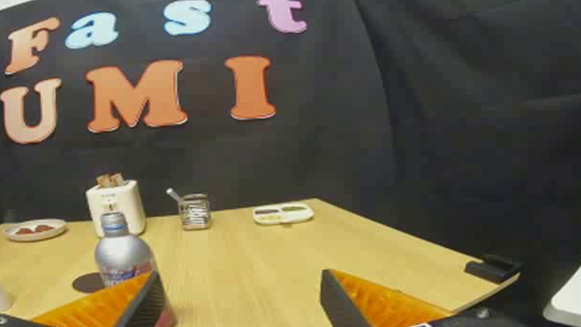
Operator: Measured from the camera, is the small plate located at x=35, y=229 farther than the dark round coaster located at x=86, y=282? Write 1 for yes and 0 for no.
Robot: 1
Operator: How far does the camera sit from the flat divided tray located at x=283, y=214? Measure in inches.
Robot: Its depth is about 31.7 inches.
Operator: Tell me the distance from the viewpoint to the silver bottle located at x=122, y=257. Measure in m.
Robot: That's 0.260 meters.
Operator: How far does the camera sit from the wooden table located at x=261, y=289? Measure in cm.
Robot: That's 42.8 centimeters.
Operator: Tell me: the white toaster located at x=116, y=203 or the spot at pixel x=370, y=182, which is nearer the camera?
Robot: Pretty sure it's the white toaster located at x=116, y=203.
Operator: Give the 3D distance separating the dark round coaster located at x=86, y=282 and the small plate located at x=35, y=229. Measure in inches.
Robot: Somewhere around 18.3 inches.
